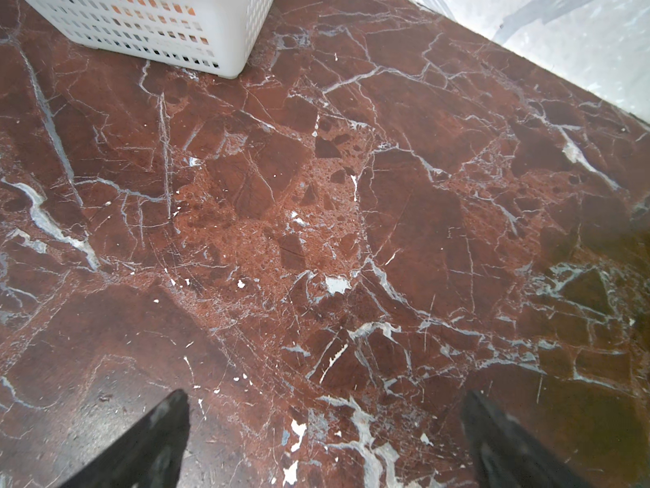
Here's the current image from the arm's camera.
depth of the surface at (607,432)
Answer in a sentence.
Measured from the camera, the surface at (607,432) is 8.0 inches away.
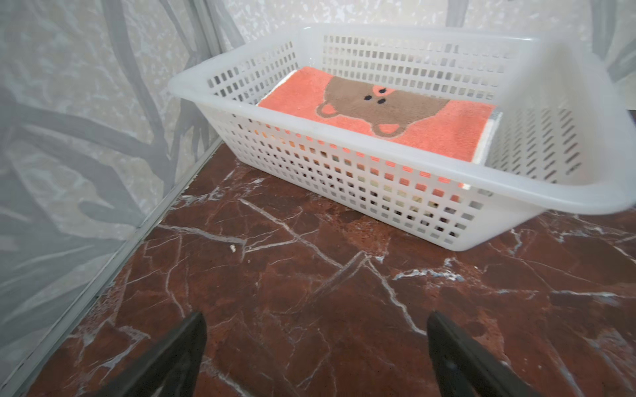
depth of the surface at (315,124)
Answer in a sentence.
Measured from the camera, the surface at (315,124) is 5.8 inches away.
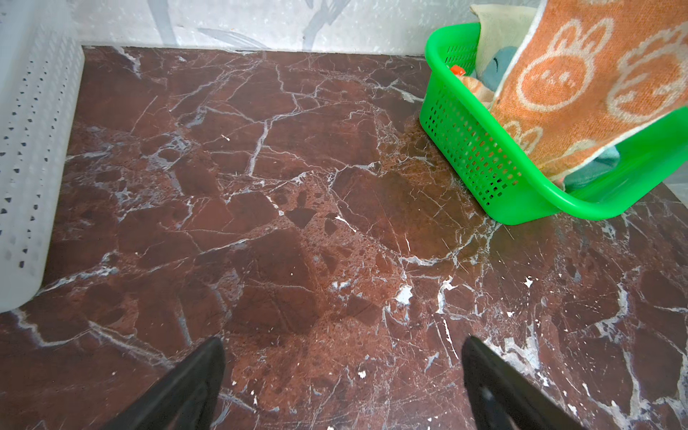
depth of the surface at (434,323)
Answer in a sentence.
Measured from the camera, the surface at (434,323) is 9.3 inches away.
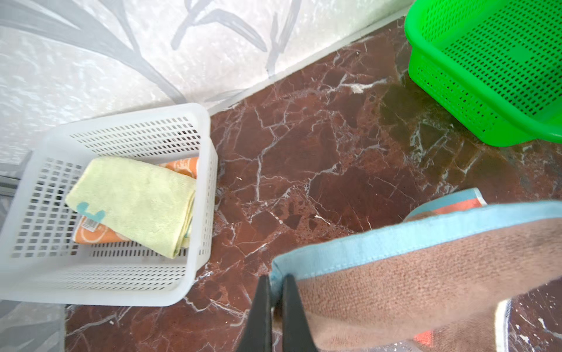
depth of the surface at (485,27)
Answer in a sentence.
Measured from the camera, the surface at (485,27) is 14.1 inches away.
